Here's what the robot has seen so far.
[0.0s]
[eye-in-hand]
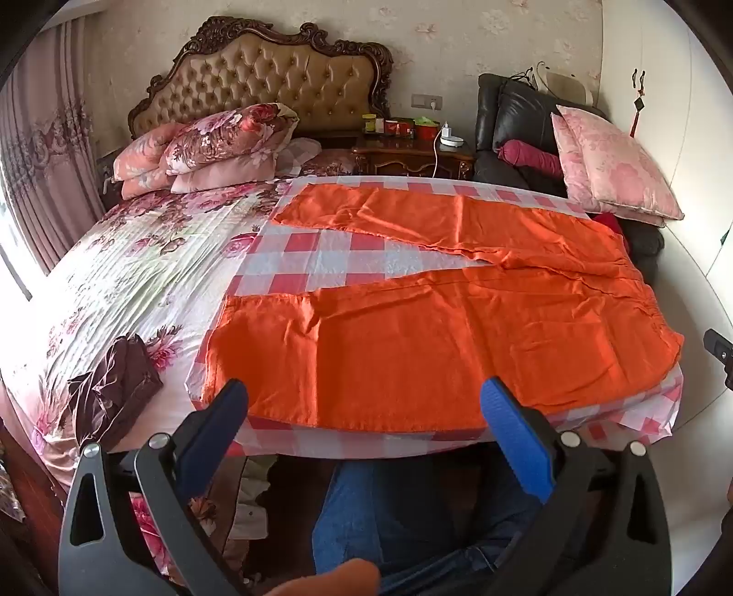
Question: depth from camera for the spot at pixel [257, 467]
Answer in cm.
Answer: 68.1

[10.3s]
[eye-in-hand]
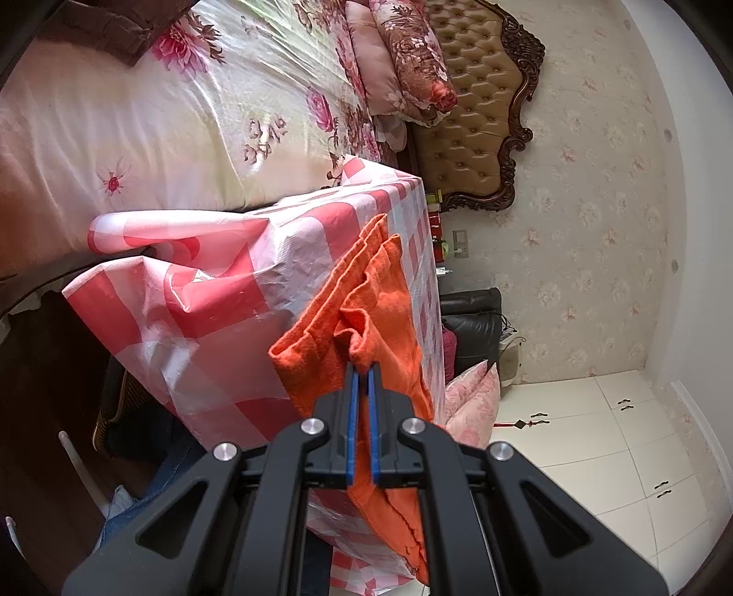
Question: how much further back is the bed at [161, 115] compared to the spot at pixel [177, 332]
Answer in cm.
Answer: 8.6

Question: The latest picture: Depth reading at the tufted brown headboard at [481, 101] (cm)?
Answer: 124.2

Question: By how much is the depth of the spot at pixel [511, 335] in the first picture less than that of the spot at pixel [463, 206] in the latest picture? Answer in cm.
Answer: 122.8

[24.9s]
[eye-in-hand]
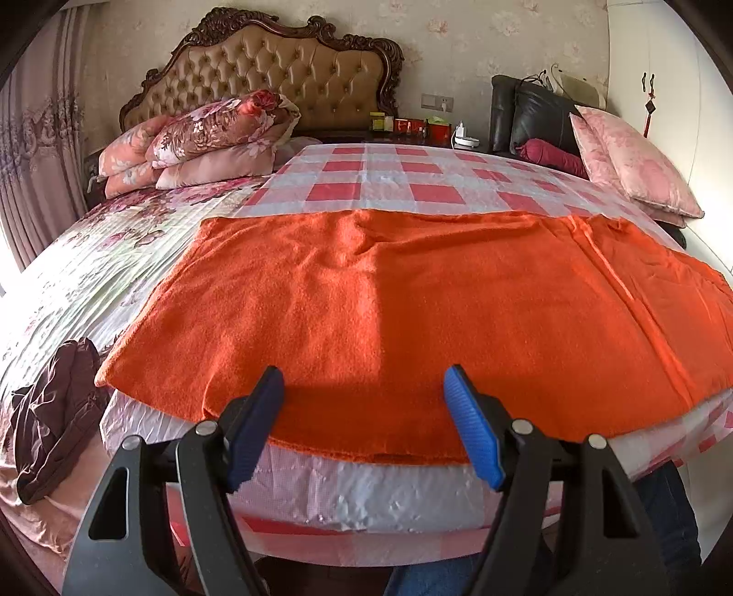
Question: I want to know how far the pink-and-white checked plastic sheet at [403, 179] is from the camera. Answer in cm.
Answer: 33.7

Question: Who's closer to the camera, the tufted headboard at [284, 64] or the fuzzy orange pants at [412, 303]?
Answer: fuzzy orange pants

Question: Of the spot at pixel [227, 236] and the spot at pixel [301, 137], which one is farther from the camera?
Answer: spot at pixel [301, 137]

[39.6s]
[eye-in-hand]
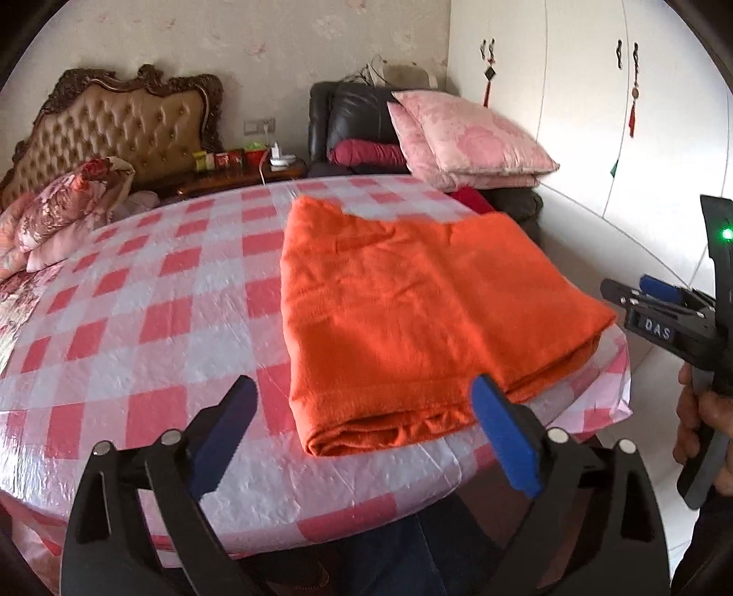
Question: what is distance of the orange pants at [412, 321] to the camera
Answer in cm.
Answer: 20.5

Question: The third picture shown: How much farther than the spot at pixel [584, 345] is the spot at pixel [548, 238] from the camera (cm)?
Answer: 8.5

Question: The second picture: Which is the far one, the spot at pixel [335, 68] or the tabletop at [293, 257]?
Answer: spot at pixel [335, 68]

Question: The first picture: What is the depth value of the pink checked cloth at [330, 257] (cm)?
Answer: 43.6

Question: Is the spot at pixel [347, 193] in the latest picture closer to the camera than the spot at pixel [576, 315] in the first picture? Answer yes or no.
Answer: no

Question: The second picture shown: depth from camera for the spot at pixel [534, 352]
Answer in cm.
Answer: 177.3

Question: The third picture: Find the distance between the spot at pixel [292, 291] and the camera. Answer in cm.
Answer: 16.6

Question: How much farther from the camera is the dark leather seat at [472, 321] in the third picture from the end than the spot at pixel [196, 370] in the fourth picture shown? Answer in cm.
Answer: 133.2

